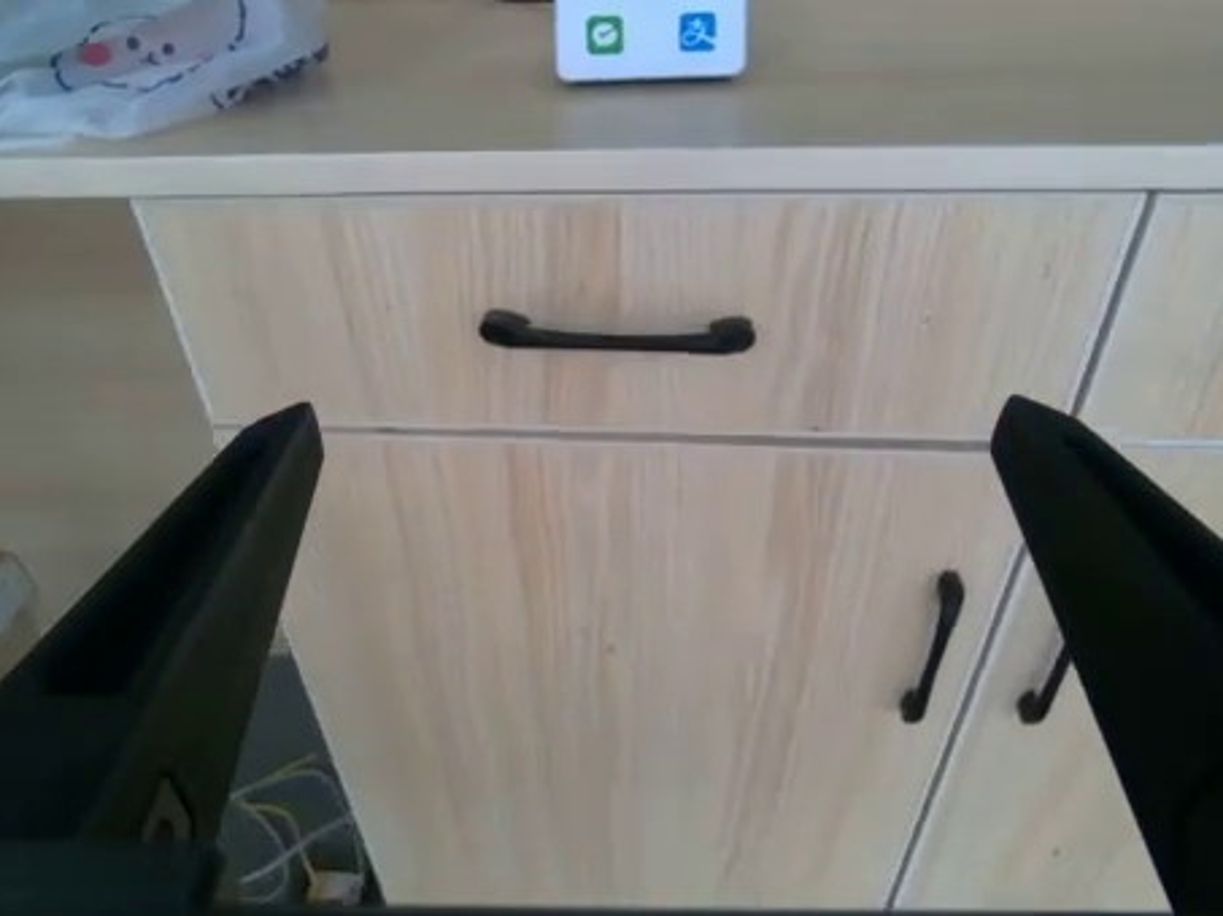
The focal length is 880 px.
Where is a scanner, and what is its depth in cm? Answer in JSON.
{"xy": [651, 41], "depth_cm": 40.3}
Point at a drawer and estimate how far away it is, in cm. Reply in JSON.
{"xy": [616, 331], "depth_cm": 39.8}
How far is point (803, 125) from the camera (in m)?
0.36
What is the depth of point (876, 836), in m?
0.64
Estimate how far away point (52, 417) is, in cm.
102.6
